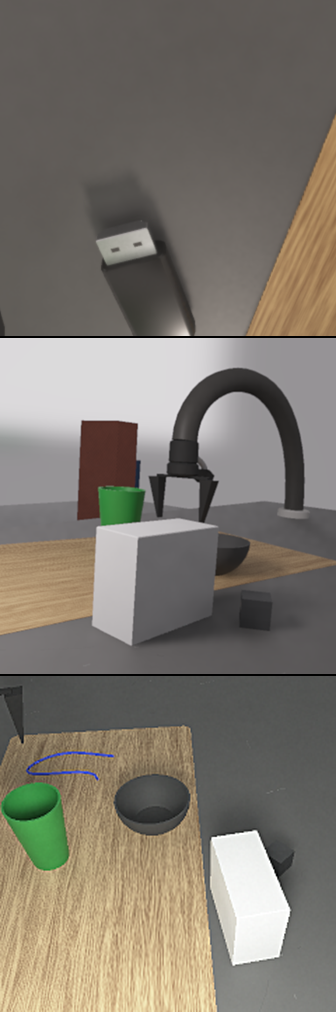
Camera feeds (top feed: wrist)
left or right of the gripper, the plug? left
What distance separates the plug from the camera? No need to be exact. about 5 inches
